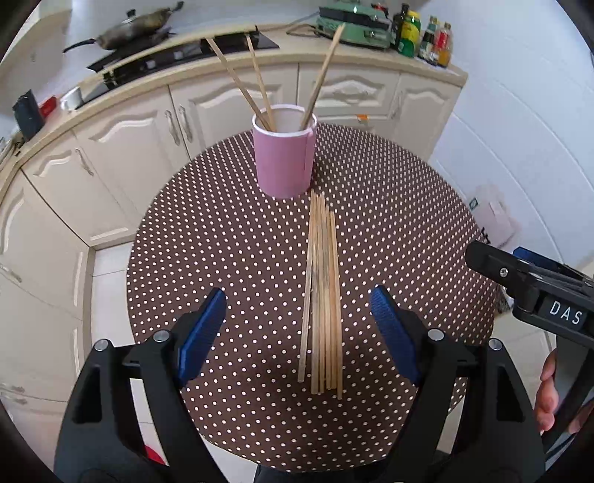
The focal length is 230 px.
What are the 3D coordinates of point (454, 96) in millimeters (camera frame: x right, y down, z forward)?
(754, -642, 771)

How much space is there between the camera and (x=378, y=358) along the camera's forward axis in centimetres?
21.2

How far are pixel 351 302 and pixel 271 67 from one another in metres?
0.67

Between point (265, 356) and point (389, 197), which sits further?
point (389, 197)

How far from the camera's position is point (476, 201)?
0.73 metres

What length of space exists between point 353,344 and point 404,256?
0.451 ft

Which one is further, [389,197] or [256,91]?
[256,91]

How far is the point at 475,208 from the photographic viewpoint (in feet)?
2.44

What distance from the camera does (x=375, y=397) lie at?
0.19 m

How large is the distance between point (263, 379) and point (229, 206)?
22.9 cm

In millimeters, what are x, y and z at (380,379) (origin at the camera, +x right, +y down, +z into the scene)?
(90, 162, 198)

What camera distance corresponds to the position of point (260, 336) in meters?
0.22

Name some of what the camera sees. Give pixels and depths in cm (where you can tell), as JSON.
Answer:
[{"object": "cup", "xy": [283, 156], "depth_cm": 26.3}, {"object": "wok", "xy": [137, 26]}, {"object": "round table", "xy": [408, 207], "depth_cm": 33.2}]

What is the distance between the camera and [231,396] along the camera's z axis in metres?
0.18

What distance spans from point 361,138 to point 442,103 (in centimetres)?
79.1

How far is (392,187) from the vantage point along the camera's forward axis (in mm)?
354

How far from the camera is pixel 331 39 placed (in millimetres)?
703

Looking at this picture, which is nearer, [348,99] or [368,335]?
[368,335]
